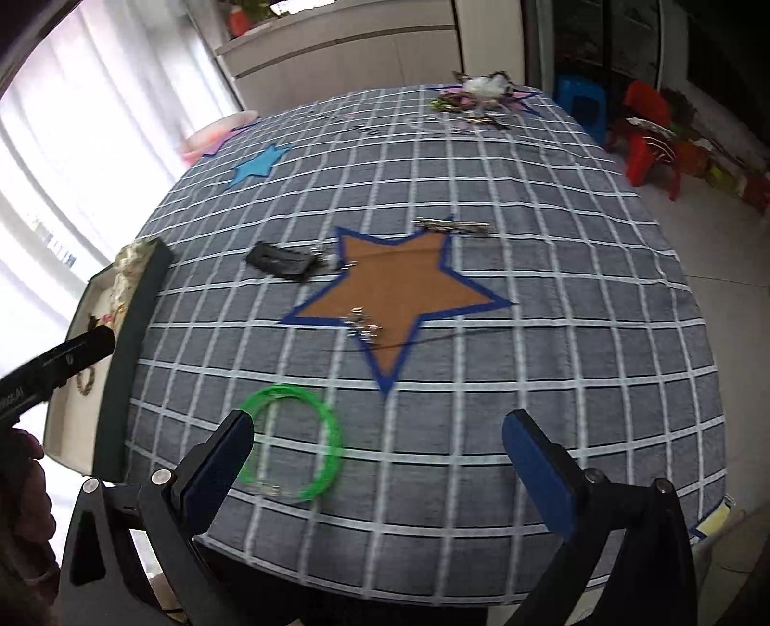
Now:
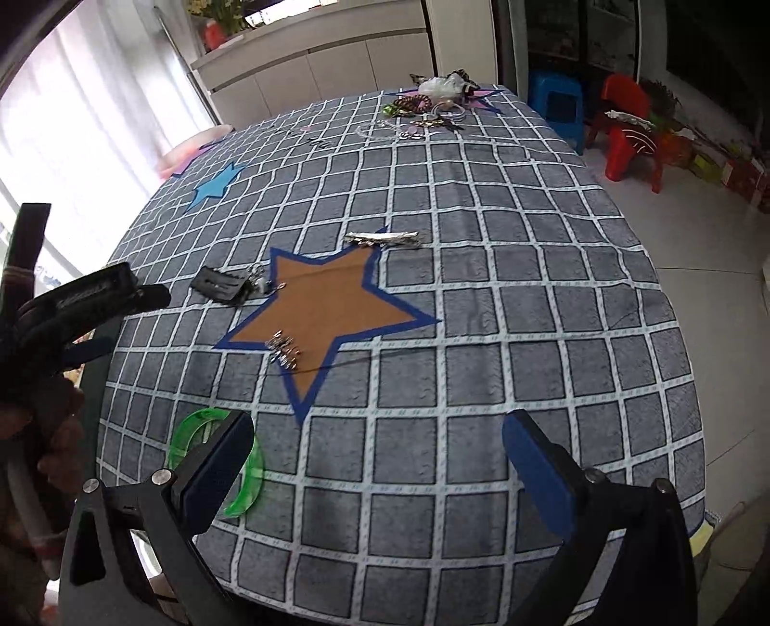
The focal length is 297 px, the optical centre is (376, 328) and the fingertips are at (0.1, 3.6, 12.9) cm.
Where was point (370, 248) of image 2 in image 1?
[441, 234]
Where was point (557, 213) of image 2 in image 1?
[602, 215]
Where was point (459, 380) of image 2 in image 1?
[535, 358]
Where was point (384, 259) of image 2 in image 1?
[456, 244]
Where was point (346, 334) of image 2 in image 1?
[427, 312]
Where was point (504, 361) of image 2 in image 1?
[571, 342]
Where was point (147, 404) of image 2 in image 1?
[194, 382]
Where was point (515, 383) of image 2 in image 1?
[582, 362]
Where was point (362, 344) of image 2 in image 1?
[444, 322]
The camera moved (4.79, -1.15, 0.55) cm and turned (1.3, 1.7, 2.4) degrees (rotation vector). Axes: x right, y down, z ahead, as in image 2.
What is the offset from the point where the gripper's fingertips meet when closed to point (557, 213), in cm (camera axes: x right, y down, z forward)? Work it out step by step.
Match in image 1: (602, 215)
Lens distortion: too large to triangulate
Estimated depth ≈ 21.5 cm
Right of the camera ≈ 16.2 cm
Down from the camera ≈ -10.4 cm
Offset = (right, down, depth) - fingertips = (16.2, -10.4, 21.5) - (0.1, 3.6, 12.9) = (16.1, -14.0, 8.6) cm
Between the fingers? no
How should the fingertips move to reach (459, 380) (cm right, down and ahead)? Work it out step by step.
Match in image 1: (535, 358)
Lens distortion: too large to triangulate
Estimated depth ≈ 16.3 cm
Right of the camera ≈ 4.7 cm
Down from the camera ≈ 3.0 cm
Offset = (right, down, depth) - fingertips = (4.7, 3.0, 16.3) - (0.1, 3.6, 12.9) = (4.6, -0.6, 3.4) cm
Between the fingers? no
